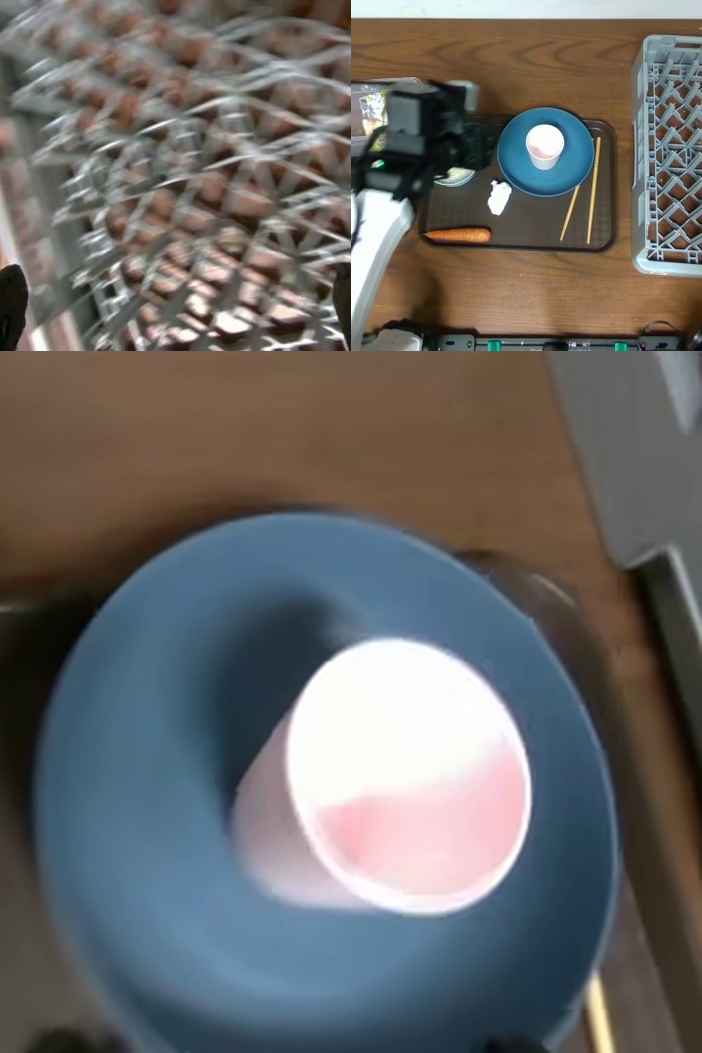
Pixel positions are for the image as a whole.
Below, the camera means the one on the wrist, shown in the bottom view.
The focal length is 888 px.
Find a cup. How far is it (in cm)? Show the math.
Location: (396, 787)
Endpoints: (375, 908), (391, 639)
Span in pixels = √((391 − 375)² + (908 − 639)²) = 269 px
Real span ≈ 7.6 cm
Depth = focal length × real span / span in pixels = 888 × 7.6 / 269 = 25.1 cm
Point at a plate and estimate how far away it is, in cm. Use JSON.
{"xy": [164, 760], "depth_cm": 30.7}
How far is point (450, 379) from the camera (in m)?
0.410
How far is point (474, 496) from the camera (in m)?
0.397
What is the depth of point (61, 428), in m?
0.332
